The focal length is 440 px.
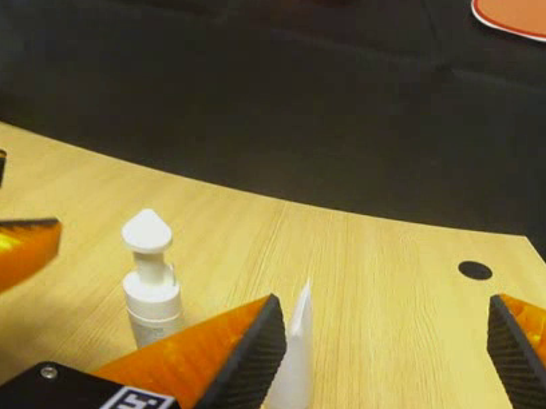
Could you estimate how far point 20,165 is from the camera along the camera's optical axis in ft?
2.291

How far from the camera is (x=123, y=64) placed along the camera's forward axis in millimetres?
647

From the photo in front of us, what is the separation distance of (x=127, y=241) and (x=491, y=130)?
0.540 metres

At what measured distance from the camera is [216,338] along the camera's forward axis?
12.9 centimetres

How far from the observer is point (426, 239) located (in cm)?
67.3

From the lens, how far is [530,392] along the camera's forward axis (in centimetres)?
9.2

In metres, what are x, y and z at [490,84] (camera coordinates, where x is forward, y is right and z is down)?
(0.537, 0.313, -0.191)

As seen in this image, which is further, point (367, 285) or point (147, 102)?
point (147, 102)

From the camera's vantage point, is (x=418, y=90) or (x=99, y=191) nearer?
(x=418, y=90)

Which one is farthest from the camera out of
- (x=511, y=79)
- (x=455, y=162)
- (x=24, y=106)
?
(x=24, y=106)

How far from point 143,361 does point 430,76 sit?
22.45 inches

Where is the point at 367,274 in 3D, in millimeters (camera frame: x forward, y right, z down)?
(581, 126, 114)

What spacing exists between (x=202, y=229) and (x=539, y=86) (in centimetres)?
56.1

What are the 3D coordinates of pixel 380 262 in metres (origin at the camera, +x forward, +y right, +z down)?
(0.610, 0.152, 0.100)

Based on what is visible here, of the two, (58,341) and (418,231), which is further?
(418,231)

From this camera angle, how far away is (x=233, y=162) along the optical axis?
27.85 inches

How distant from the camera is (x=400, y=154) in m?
0.637

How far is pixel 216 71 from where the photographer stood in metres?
0.618

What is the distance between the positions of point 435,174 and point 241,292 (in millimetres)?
369

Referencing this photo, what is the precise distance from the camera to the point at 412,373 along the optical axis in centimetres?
41.3

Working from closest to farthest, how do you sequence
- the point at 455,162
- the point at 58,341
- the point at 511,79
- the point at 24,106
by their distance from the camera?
1. the point at 58,341
2. the point at 511,79
3. the point at 455,162
4. the point at 24,106

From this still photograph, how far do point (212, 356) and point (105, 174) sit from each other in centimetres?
68.8

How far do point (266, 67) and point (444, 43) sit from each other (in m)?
0.263
